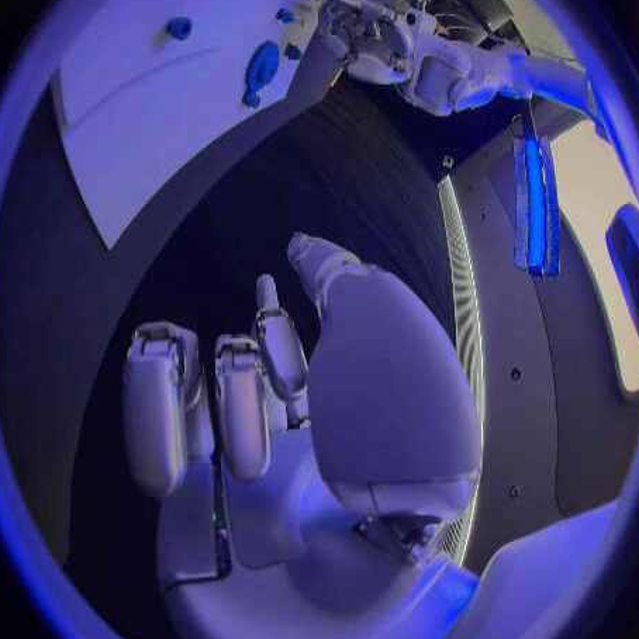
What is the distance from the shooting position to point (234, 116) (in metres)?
0.195

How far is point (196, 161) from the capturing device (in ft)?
0.608

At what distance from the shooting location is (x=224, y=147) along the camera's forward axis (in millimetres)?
229

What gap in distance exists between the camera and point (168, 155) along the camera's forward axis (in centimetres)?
13.0

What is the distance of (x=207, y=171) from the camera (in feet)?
0.748

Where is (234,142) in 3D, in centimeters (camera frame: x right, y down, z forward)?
(-14.3, -23.9, 24.9)

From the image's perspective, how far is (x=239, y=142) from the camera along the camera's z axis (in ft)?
0.880

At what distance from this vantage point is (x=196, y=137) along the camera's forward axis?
15.4cm

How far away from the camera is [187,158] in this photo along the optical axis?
164mm

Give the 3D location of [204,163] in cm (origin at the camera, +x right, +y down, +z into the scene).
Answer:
(-16.4, -17.9, 20.9)

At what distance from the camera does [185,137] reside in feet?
0.449

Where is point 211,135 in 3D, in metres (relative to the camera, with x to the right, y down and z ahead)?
(-0.141, -0.193, 0.181)
